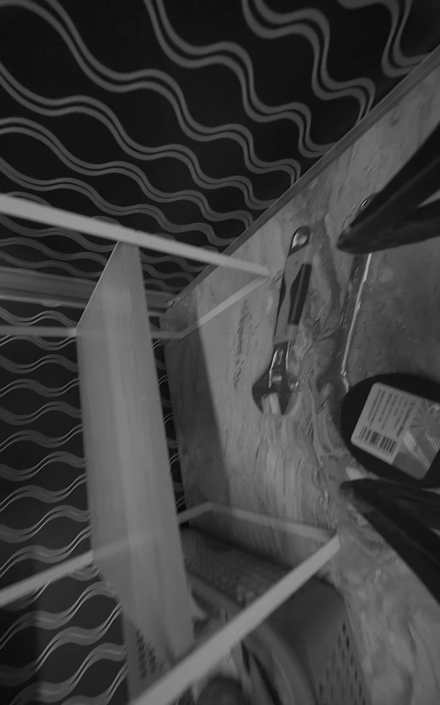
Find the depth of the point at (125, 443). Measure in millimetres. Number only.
196
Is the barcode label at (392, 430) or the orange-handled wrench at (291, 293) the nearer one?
barcode label
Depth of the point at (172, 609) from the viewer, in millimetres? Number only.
144
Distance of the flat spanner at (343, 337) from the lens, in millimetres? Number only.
226
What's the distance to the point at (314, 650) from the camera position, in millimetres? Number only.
176
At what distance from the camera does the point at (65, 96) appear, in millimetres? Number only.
201
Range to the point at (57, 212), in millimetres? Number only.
165
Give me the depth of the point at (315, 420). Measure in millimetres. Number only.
251
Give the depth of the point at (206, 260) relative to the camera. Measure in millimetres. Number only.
236
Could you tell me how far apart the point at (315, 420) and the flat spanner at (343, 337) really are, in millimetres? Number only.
86
